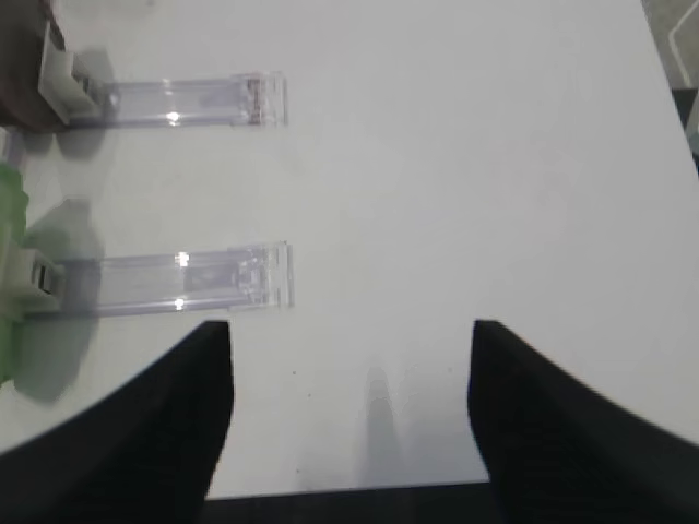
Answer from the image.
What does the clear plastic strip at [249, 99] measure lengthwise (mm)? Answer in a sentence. A ruler laid along the clear plastic strip at [249, 99] would read about 120 millimetres.
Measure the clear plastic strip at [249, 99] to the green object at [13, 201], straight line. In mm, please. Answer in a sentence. The distance from the clear plastic strip at [249, 99] to the green object at [13, 201] is 155 millimetres.
